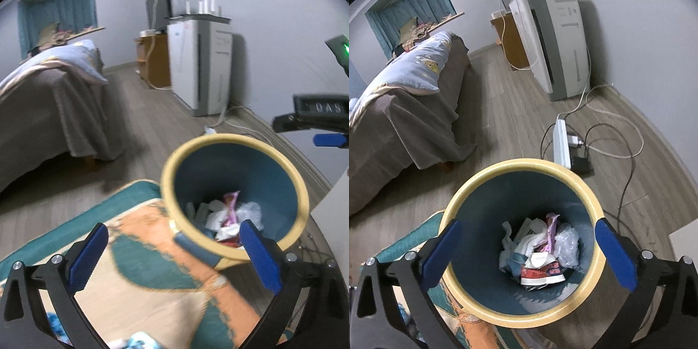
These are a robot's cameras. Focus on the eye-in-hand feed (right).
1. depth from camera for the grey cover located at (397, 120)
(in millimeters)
That's 422 mm.
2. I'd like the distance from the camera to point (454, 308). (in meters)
0.186 m.
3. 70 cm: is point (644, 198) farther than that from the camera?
Nope
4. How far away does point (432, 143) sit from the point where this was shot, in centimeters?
57.1 cm.
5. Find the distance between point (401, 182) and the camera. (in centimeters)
Its depth is about 81.6 cm.
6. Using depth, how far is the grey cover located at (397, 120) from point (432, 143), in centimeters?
Roughly 18.0 cm.
